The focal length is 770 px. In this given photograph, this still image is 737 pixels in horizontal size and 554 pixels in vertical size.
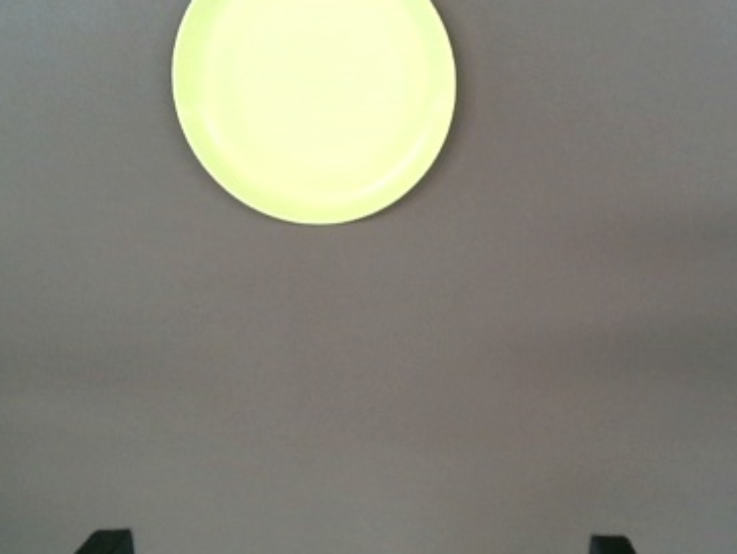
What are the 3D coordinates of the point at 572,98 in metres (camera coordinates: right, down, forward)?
(0.139, -0.121, 0.514)

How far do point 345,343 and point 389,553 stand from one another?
18.8cm

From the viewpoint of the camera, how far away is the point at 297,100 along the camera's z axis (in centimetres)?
52.2

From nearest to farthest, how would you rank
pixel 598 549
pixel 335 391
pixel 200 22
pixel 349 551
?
pixel 598 549 → pixel 200 22 → pixel 335 391 → pixel 349 551

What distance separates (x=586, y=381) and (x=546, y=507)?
11.3 cm

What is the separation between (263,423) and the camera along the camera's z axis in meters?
0.602

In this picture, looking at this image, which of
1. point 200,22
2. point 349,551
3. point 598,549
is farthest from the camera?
point 349,551

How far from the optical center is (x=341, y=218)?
53.8 cm

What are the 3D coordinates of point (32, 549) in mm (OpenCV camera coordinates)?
(-275, 224, 650)

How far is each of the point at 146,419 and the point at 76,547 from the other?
0.137m

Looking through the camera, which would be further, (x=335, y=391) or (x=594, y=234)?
(x=335, y=391)

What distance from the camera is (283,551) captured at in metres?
0.637

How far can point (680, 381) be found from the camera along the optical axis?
571 mm

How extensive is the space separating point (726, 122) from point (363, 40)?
25.3 centimetres

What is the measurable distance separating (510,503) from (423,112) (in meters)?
0.316

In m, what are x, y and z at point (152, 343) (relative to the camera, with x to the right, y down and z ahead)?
(-0.161, 0.050, 0.588)

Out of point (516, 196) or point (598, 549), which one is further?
point (516, 196)

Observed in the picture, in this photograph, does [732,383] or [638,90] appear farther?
[732,383]

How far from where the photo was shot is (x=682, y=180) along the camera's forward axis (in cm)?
52.5

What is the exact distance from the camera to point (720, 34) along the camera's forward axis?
495mm

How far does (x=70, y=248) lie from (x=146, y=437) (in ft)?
0.517

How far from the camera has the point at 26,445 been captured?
24.43 inches

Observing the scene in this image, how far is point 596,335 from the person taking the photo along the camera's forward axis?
56.4 centimetres
